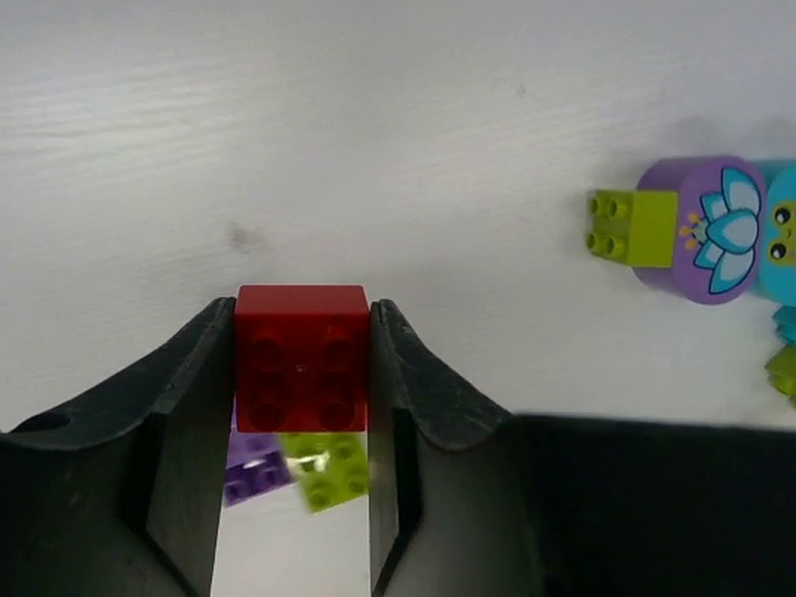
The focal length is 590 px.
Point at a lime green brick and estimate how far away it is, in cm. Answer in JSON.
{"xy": [632, 223], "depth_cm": 23.7}
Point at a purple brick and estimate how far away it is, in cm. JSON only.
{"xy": [265, 473], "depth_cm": 23.6}
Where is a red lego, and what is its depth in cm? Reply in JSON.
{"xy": [300, 335], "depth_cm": 13.4}
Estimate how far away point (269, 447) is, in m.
0.235
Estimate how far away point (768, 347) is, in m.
0.280
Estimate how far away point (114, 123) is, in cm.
25.4
